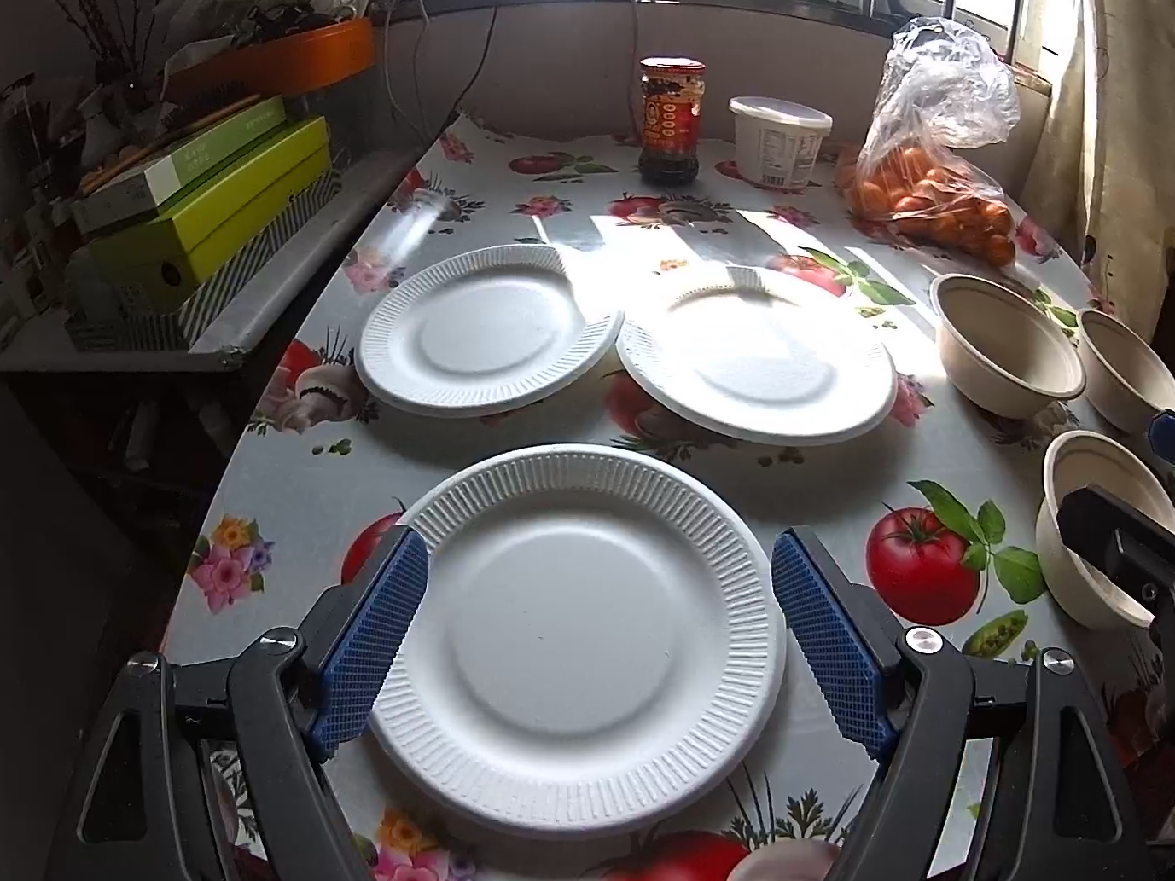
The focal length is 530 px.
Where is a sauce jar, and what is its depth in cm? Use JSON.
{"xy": [671, 81], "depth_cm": 44.6}
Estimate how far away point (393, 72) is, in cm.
60.5
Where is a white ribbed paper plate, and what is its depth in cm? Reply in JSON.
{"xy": [586, 666], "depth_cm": 18.8}
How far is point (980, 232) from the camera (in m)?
0.426
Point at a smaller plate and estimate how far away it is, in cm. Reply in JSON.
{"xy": [496, 327], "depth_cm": 33.9}
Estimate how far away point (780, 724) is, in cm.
16.6
